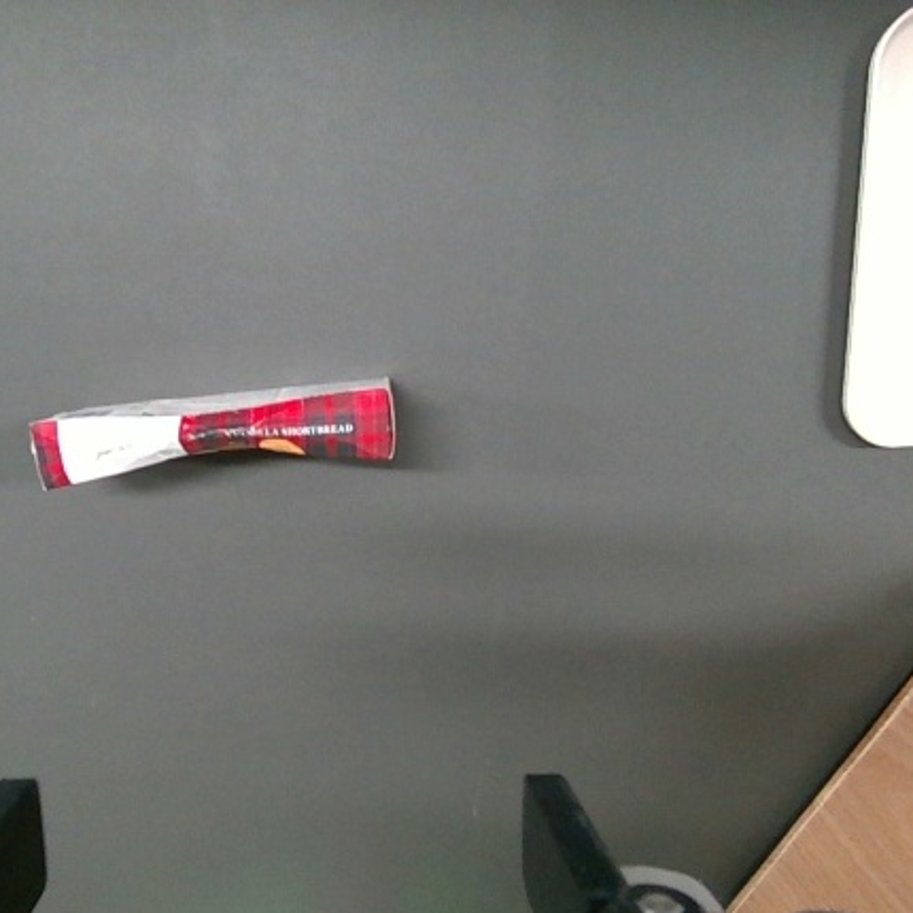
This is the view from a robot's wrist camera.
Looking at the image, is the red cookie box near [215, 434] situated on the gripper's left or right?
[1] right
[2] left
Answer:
2
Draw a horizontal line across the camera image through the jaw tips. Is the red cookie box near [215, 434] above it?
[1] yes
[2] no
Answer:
1
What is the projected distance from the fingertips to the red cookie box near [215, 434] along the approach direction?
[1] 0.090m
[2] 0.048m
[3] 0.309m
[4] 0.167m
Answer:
3
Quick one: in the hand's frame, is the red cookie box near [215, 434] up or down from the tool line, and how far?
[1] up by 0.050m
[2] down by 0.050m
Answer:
1
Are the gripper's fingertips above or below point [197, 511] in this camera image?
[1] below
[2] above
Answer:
1
